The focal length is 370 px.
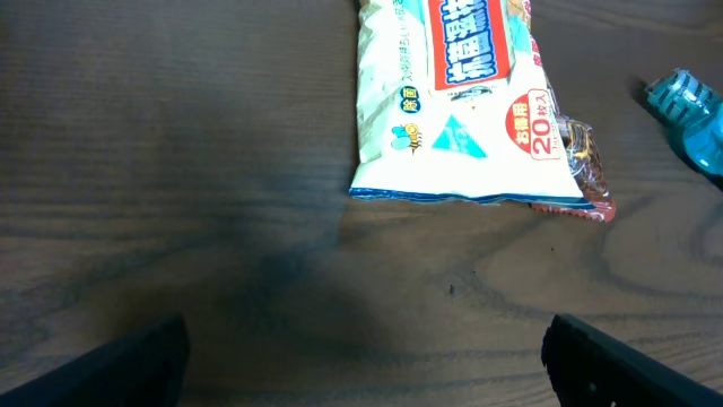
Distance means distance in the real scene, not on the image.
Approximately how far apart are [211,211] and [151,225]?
0.085 ft

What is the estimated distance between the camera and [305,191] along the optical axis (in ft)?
0.628

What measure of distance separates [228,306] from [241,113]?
4.04 inches

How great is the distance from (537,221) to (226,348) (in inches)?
7.45

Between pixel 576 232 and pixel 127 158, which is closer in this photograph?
pixel 127 158

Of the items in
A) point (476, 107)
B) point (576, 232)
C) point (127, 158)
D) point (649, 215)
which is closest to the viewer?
point (127, 158)

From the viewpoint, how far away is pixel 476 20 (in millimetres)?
210

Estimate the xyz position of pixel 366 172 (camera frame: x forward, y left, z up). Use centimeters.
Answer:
(18.2, -0.1, 1.6)

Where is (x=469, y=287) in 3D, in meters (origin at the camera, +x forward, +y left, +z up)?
(0.197, -0.057, -0.045)

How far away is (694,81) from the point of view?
286 millimetres

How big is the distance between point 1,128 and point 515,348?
0.873 ft

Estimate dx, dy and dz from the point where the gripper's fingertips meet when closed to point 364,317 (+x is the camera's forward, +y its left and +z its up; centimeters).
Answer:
(7.9, -0.1, -2.0)

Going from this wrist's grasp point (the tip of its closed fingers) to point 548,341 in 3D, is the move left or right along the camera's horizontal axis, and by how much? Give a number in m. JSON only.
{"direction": "right", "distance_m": 0.049}

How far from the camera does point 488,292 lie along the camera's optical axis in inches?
7.82

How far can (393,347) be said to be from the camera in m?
0.173

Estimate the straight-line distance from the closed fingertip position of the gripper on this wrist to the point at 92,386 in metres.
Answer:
0.056

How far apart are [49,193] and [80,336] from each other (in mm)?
64

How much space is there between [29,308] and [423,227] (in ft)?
0.576

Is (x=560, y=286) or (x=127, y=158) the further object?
(x=560, y=286)

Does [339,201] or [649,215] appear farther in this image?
[649,215]

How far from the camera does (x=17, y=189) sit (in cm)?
15.5

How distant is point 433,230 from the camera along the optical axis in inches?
8.05

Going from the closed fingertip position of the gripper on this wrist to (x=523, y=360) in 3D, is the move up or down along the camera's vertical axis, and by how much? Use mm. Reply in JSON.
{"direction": "down", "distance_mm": 47}

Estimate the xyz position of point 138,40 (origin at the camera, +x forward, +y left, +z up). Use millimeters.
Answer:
(200, 124, 91)

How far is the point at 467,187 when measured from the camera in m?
0.190

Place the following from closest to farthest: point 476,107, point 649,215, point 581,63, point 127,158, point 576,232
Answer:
point 127,158, point 476,107, point 576,232, point 649,215, point 581,63

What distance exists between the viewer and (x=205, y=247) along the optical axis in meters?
0.167
